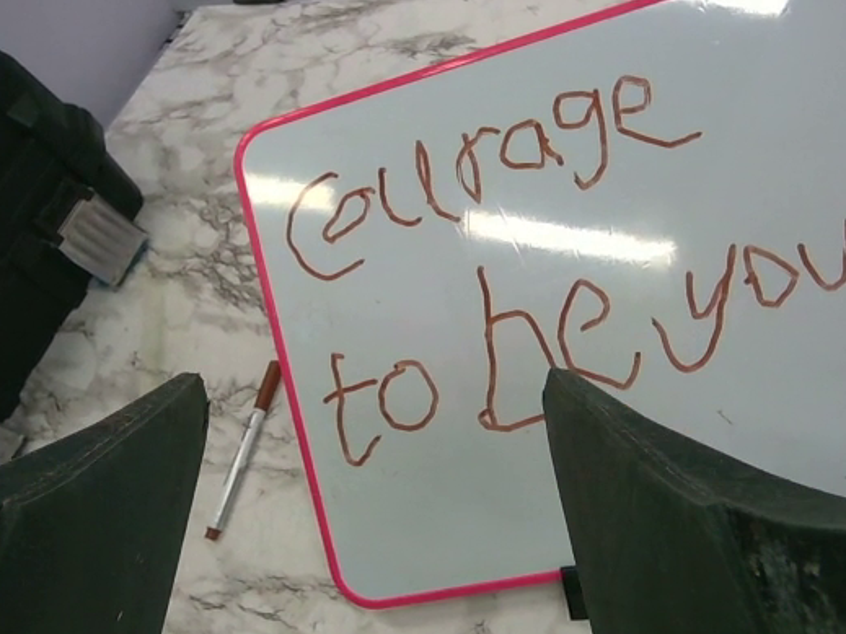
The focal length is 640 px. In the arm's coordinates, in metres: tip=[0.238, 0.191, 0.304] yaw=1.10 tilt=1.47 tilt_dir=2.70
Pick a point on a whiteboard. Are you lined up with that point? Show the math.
Whiteboard: at (662, 184)
Spot straight below the gripper: (546, 598)
Gap right in the image ≈ 0.105 m
Gap up in the image ≈ 0.178 m
Image right, in the arm's axes = (cos(yaw), sin(yaw)) = (cos(1.10), sin(1.10)) = (0.454, 0.891)
Image up, in the arm's axes = (-sin(yaw), cos(yaw)) = (-0.891, 0.454)
Move = gap right × image right + gap up × image up = 0.105 × (0.454, 0.891) + 0.178 × (-0.891, 0.454) = (-0.111, 0.174) m
New position = tip + move = (0.238, 0.191) + (-0.111, 0.174) = (0.127, 0.365) m
Length of the move = √((-0.111)² + 0.174²) = 0.206 m
Lined up (within 0.02 m)? 0.206 ≥ 0.02, so no
